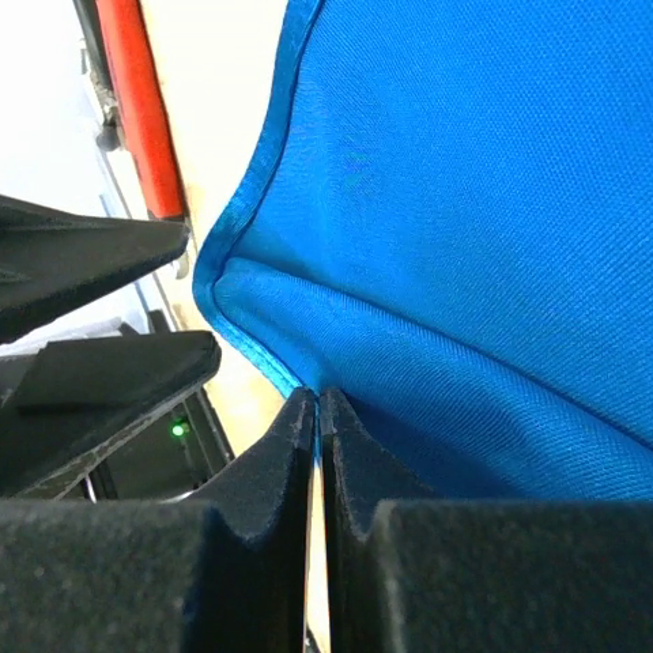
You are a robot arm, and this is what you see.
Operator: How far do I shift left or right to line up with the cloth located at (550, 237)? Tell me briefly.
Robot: That's 3.5 cm right.
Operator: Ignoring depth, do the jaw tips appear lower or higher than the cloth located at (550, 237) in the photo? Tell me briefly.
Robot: The jaw tips are lower in the photo.
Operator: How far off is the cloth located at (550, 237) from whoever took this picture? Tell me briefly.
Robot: It's about 8.6 cm away.
